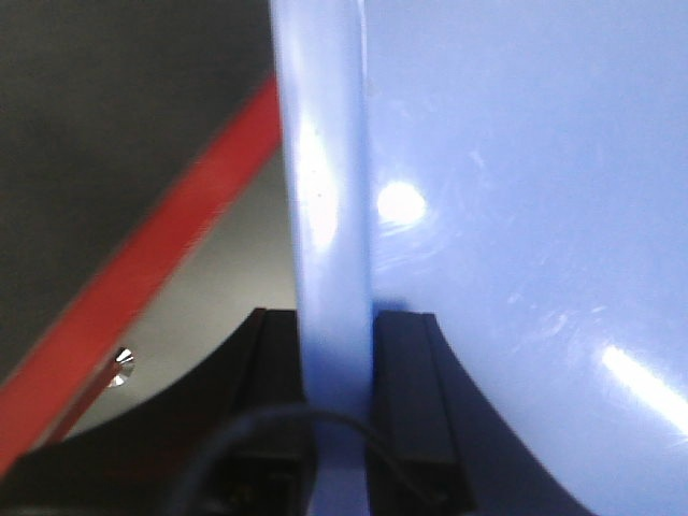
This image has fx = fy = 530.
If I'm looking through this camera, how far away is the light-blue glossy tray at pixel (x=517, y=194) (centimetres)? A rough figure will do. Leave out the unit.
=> 15
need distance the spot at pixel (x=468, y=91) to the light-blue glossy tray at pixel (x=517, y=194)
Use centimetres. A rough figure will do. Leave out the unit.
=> 3
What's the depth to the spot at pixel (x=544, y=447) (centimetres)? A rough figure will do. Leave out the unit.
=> 16
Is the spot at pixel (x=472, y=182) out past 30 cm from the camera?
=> No
